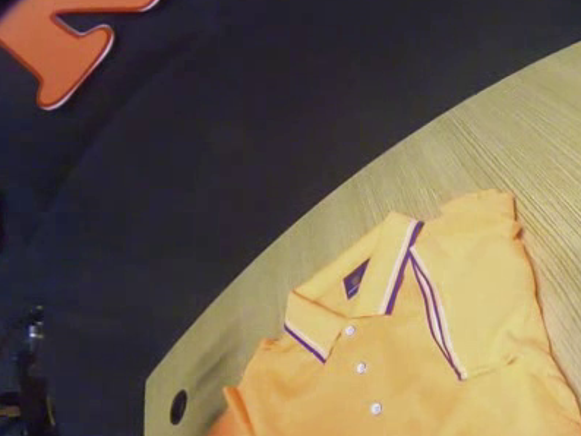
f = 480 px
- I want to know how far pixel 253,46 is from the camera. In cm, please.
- I'd estimate 48.4cm.
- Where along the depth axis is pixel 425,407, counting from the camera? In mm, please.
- Approximately 287mm.
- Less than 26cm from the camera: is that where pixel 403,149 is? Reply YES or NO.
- NO
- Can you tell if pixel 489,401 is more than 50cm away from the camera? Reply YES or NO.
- NO
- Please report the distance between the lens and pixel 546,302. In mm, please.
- Depth: 272mm.
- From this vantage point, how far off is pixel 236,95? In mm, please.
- 523mm from the camera.
